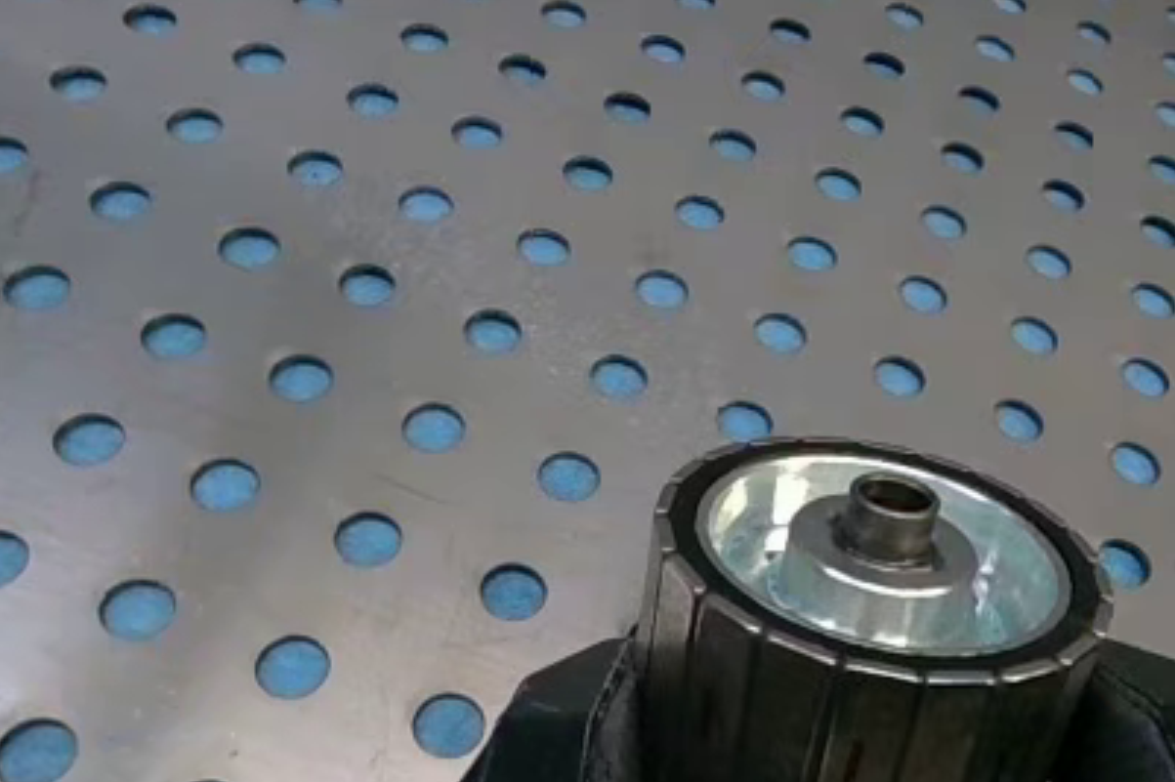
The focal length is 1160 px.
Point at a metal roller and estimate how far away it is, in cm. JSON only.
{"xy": [871, 654], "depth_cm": 8.4}
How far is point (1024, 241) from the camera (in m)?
0.16
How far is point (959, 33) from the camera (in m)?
0.19
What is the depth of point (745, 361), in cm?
14.2
